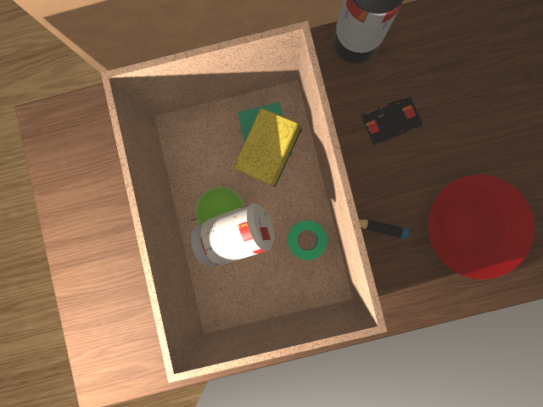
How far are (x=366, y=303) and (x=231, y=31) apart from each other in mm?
859

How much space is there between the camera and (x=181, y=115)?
639 mm

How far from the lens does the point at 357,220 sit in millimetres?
454

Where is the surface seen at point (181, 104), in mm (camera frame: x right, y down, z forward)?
(-143, -158, 620)

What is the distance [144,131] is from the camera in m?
0.566

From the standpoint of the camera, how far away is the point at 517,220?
603 mm

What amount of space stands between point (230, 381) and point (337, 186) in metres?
1.066

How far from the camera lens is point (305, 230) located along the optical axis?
622 millimetres

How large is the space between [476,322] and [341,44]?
1104 mm

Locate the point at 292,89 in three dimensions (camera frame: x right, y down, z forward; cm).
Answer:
(3.4, -18.7, 63.5)

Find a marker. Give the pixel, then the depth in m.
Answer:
(384, 228), 0.603 m

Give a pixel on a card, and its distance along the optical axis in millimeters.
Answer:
(391, 119), 629 millimeters

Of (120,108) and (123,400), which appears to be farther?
(123,400)

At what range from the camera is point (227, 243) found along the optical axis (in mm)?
485

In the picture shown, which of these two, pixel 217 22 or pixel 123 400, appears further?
pixel 217 22

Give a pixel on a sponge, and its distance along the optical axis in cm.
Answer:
[268, 147], 56.3 cm

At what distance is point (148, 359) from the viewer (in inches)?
24.46

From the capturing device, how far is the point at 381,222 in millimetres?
609

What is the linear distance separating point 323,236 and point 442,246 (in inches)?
7.30
